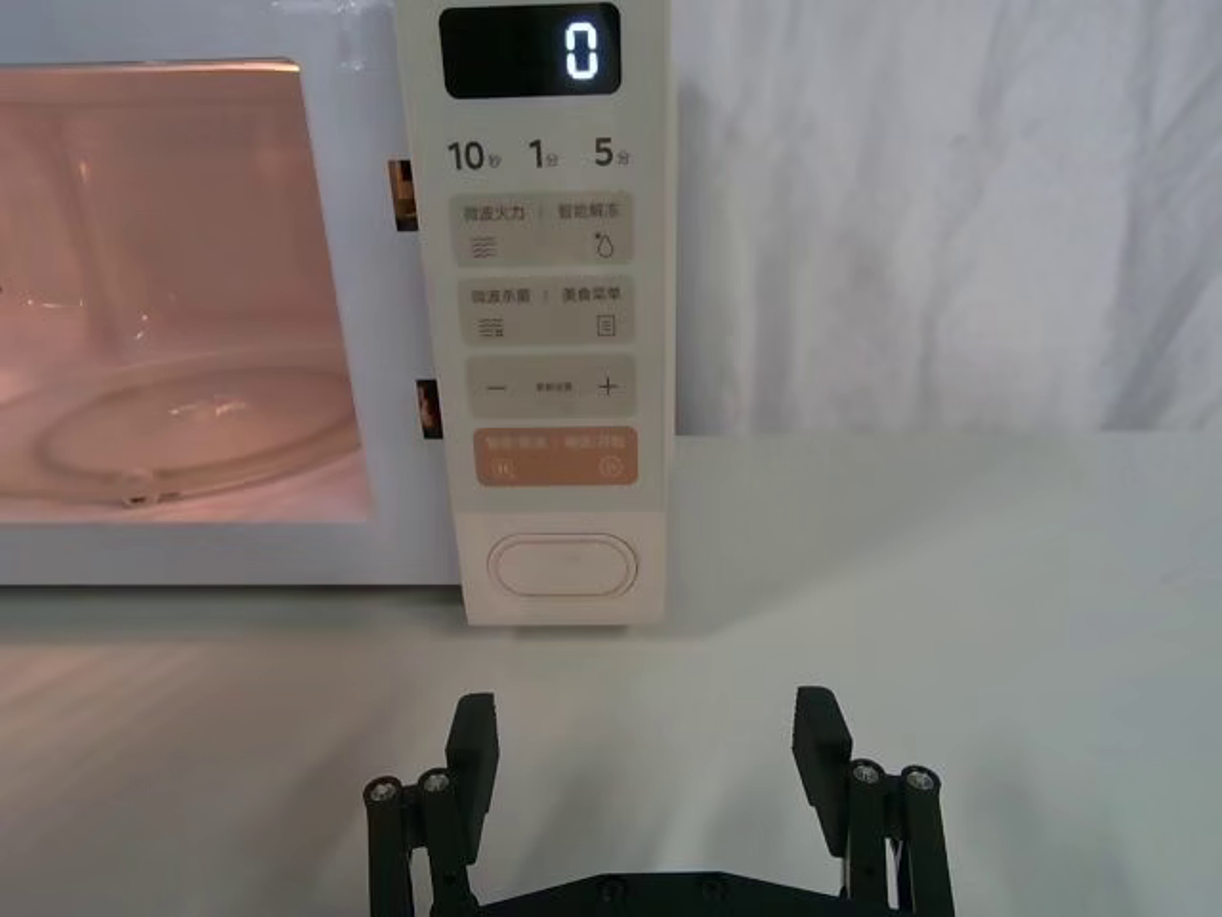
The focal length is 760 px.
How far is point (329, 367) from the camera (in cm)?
50.7
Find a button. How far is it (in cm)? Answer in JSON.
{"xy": [527, 564], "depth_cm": 29.4}
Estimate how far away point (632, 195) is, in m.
0.237
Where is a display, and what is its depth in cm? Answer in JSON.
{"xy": [506, 52], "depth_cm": 22.1}
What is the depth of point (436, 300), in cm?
25.2
